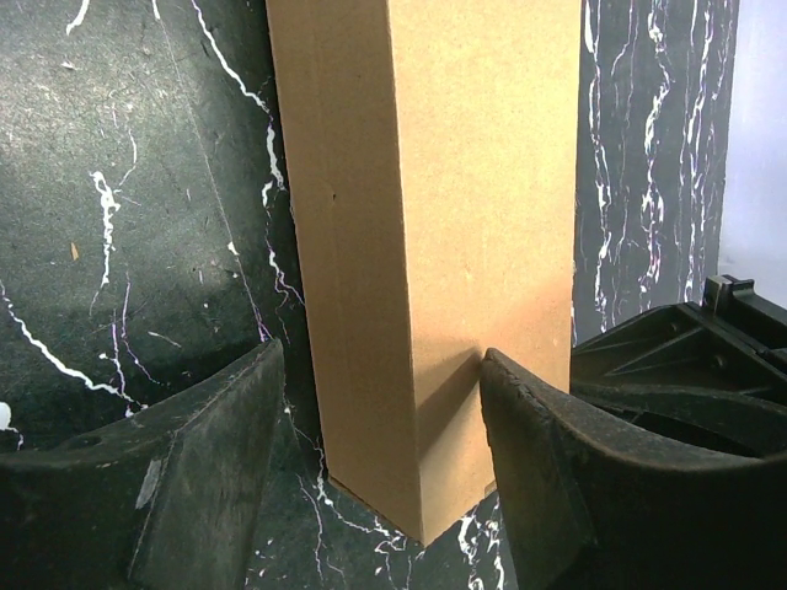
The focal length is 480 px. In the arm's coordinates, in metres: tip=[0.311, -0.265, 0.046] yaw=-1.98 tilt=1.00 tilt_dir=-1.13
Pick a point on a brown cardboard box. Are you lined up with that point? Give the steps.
Brown cardboard box: at (431, 111)
Spot straight below the gripper: (378, 359)
Offset right in the image: about -0.006 m (measured parallel to the ground, though from here the point appears right of the landing spot)
Offset up in the image: about 0.068 m
Image right, in the arm's axes = (cos(yaw), sin(yaw)) = (cos(-1.98), sin(-1.98)) = (-0.398, -0.917)
Image up, in the arm's axes = (-sin(yaw), cos(yaw)) = (0.917, -0.398)
Move = offset right * image right + offset up * image up = -0.006 * (-0.398, -0.917) + 0.068 * (0.917, -0.398) = (0.065, -0.022) m
Target = tip + move = (0.311, -0.265) + (0.065, -0.022) = (0.376, -0.287) m
Distance to move = sqrt(0.065^2 + (-0.022)^2) = 0.069 m
Lined up (within 0.02 m)? 0.069 >= 0.02, so no
